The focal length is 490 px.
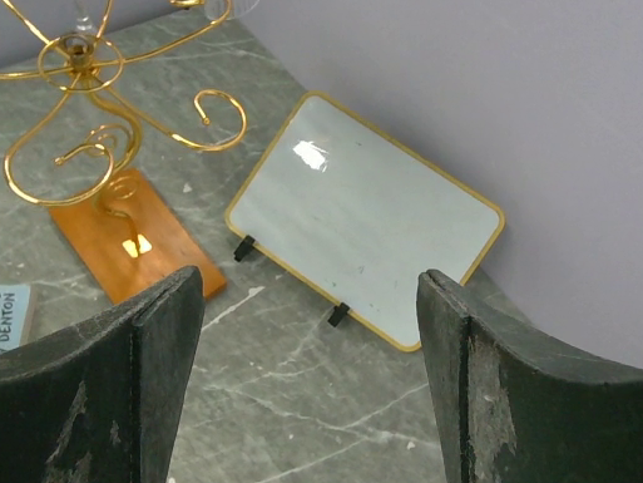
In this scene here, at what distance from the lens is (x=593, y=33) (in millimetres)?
436

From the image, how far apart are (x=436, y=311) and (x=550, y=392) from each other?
0.060m

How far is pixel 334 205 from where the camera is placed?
62.2cm

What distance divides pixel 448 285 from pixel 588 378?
0.210 ft

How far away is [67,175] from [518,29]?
58.3 cm

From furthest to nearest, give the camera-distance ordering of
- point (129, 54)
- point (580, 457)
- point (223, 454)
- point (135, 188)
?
point (129, 54) → point (135, 188) → point (223, 454) → point (580, 457)

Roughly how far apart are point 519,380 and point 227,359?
1.781ft

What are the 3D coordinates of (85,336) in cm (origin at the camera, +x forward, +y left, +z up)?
(8.9, 4.2, -1.7)

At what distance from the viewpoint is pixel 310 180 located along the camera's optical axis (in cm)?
62.5

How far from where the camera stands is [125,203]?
0.635 m

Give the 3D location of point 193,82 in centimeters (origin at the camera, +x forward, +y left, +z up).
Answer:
(77.9, 20.5, 25.5)

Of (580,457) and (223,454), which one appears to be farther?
(223,454)

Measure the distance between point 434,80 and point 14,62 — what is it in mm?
643

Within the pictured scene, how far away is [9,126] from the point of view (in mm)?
677

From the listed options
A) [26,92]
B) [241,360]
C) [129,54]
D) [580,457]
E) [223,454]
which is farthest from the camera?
[129,54]

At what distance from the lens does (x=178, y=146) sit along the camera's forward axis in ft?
2.330

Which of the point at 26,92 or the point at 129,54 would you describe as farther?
the point at 129,54

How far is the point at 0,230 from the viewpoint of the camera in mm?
607

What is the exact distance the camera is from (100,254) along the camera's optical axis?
0.598 metres

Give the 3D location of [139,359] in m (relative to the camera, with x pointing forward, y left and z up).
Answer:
(0.095, 0.034, -0.022)

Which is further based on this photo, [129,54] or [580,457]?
[129,54]

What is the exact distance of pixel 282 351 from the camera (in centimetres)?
60.4

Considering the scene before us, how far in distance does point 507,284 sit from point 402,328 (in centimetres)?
18.8
